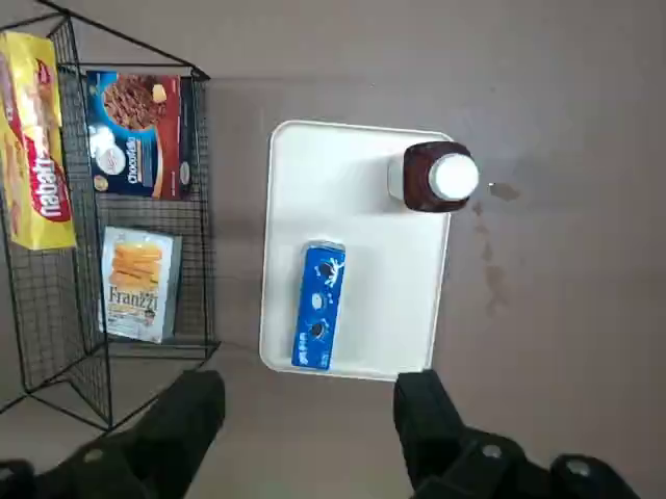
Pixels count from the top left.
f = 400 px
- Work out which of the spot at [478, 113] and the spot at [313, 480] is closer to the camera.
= spot at [478, 113]
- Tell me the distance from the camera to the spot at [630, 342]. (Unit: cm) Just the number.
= 61.4
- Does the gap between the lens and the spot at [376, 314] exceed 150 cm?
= No.
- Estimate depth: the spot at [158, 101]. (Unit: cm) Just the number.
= 50.9
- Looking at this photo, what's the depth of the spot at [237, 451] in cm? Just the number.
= 66.3
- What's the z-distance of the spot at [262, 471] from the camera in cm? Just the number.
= 66.8
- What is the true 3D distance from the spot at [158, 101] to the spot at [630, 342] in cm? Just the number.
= 76.2
